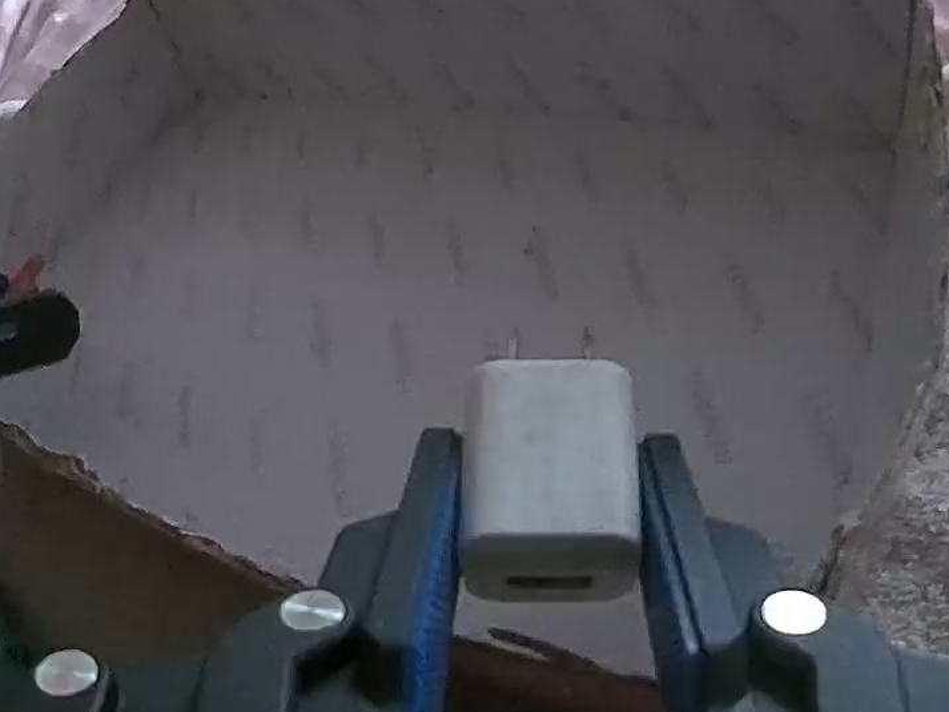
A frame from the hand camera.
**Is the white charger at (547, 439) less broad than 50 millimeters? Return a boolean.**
True

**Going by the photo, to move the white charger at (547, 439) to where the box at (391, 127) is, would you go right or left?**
Left

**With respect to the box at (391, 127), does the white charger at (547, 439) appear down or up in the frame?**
Down

